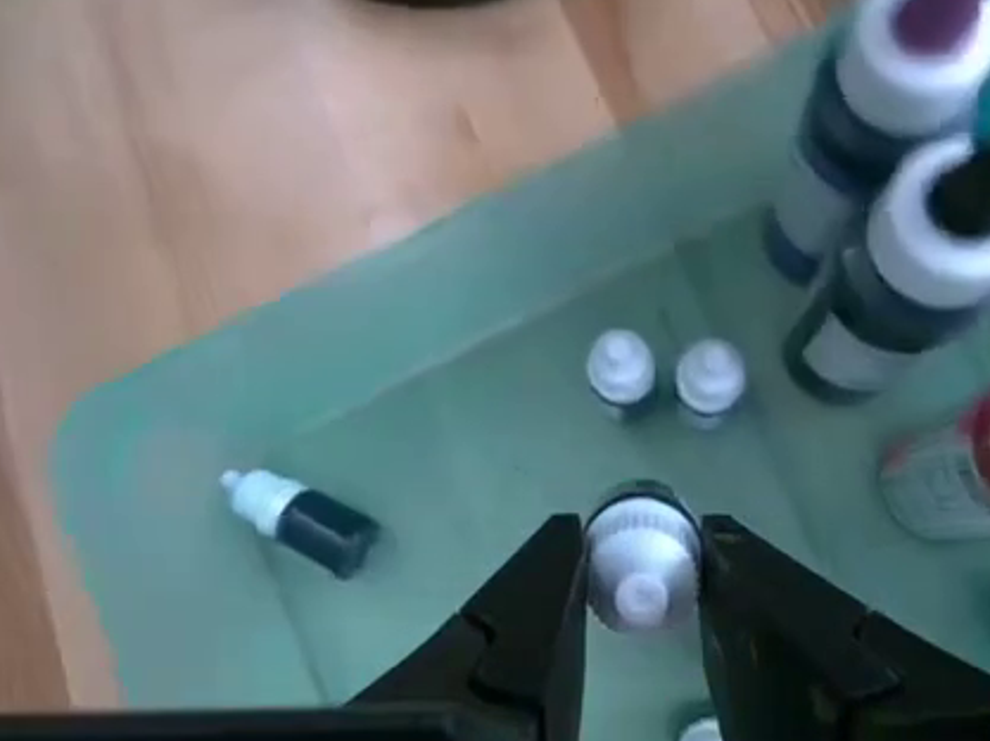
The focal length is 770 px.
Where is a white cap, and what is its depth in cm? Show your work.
Location: (711, 366)
Edges: (711, 338), (711, 414)
Size in the image = 414 − 338 = 76 px
True size ≈ 2.0 cm
Distance = focal length × true size ÷ size in the image = 770 × 2.0 ÷ 76 = 20.3 cm
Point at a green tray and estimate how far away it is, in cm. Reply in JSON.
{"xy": [395, 385], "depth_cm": 24.2}
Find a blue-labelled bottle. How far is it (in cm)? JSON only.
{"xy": [910, 62], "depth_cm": 14.2}
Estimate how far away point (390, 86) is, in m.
0.264
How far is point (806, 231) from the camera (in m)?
0.199
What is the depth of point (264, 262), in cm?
25.6
